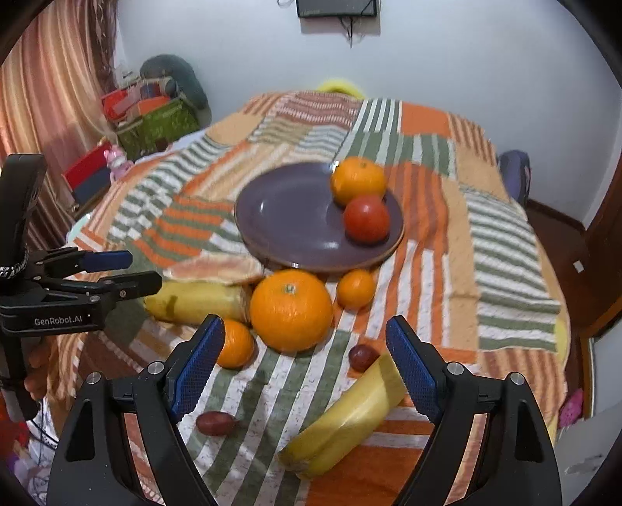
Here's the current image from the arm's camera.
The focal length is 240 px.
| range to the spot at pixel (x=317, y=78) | 105.9 centimetres |
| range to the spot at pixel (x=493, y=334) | 16.7 centimetres |
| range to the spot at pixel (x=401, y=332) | 9.6 centimetres |
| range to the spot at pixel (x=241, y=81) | 115.4 centimetres |
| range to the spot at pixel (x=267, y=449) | 12.8 centimetres |
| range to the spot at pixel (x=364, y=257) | 22.2 centimetres |
